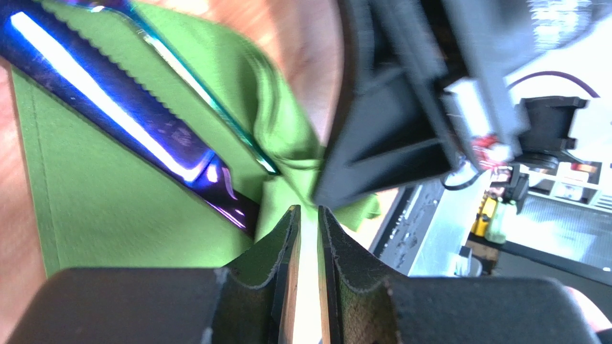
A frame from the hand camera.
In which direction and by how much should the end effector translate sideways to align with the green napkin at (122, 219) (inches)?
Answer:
left: 2.6 in
